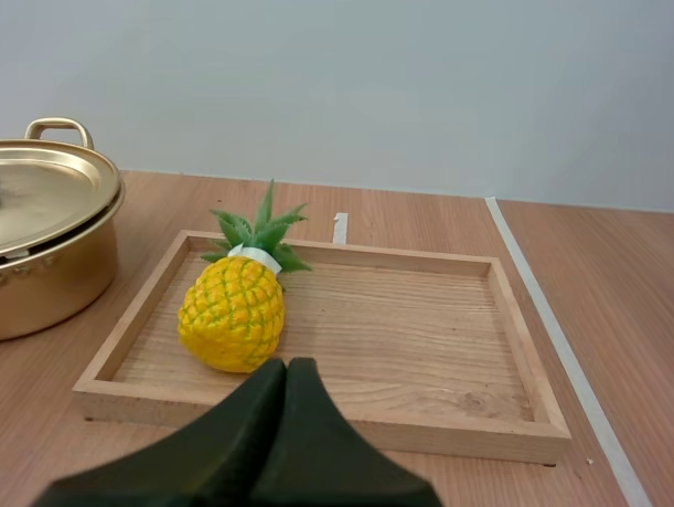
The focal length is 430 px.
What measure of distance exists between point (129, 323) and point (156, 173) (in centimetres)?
27.0

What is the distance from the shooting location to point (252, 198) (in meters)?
0.454

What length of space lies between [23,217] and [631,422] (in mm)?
392

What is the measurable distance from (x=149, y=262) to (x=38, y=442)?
161mm

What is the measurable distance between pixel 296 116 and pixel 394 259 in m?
0.199

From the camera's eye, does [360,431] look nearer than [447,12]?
Yes

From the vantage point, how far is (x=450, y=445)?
22.6 cm

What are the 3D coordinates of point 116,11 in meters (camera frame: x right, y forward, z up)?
(-0.205, 0.397, 0.224)

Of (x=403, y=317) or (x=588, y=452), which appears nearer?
(x=588, y=452)

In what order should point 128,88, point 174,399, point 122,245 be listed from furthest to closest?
point 128,88 → point 122,245 → point 174,399

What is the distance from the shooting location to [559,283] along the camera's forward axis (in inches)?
14.28

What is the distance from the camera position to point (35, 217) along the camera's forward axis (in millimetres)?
266

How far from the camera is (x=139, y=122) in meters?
0.459

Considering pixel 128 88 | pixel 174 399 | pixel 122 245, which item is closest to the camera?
pixel 174 399

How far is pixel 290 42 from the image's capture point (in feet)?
1.327

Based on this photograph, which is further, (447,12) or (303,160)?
(303,160)

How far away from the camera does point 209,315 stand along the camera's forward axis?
222mm

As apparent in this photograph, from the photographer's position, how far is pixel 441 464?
0.225 metres

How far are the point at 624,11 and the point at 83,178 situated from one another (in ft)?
1.549

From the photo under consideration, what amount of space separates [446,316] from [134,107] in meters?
0.381

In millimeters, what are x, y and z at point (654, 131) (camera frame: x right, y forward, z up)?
(324, 433, 124)

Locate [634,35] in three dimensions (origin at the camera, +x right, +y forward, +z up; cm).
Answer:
(26.9, 38.5, 19.6)

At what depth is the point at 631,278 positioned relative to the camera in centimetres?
37.3
